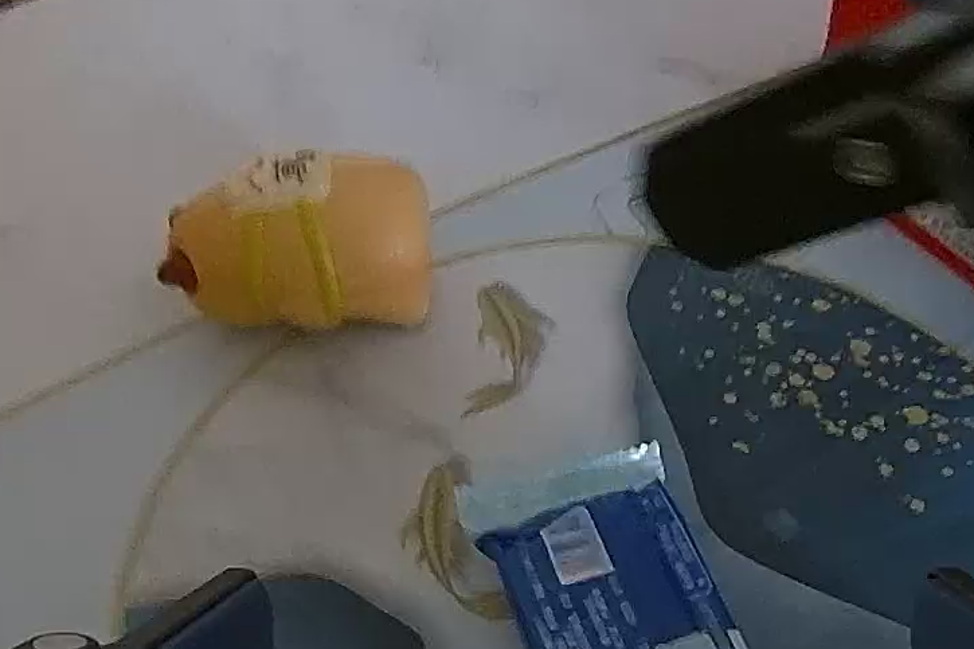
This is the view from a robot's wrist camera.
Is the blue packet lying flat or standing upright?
The blue packet is lying flat.
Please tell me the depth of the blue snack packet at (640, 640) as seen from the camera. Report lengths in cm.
19.9
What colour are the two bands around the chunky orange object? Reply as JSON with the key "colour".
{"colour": "yellow"}
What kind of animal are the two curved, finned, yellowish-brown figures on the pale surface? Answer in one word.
Fish
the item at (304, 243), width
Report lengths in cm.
4.9
